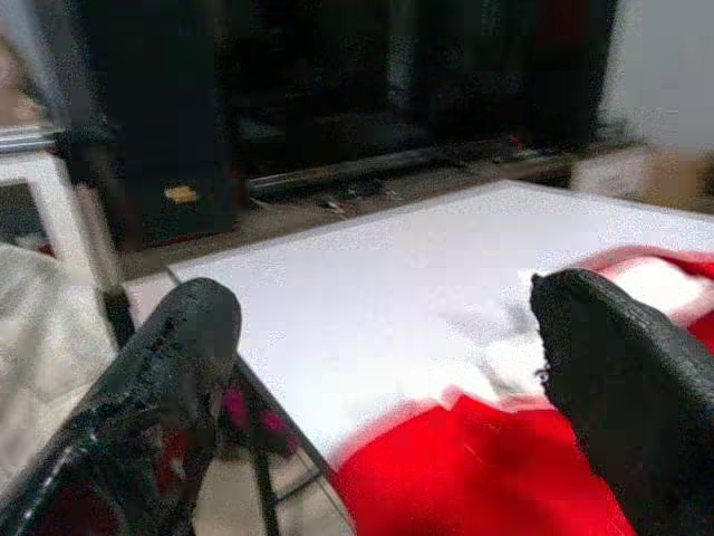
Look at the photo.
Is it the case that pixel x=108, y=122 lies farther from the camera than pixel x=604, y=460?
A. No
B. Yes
B. Yes
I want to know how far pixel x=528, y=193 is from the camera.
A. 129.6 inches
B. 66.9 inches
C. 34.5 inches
C. 34.5 inches
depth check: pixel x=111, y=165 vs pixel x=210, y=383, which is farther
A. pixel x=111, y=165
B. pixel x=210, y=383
A. pixel x=111, y=165
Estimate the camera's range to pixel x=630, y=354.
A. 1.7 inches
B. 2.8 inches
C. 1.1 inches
B. 2.8 inches
